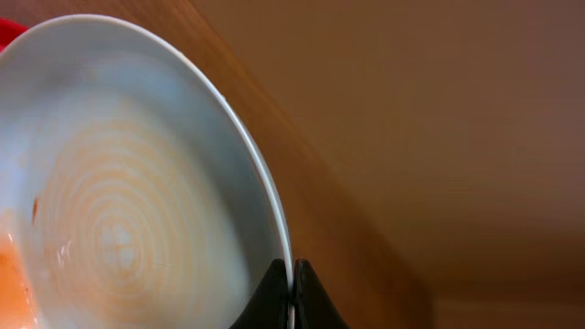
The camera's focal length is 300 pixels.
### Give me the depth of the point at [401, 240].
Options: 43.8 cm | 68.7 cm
68.7 cm

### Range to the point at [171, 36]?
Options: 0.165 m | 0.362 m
0.362 m

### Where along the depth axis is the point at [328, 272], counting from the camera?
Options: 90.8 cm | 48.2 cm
48.2 cm

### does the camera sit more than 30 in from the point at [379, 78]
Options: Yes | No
No

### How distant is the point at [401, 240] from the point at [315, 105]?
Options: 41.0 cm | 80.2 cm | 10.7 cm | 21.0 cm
41.0 cm

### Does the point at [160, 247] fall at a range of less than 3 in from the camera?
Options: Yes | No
No

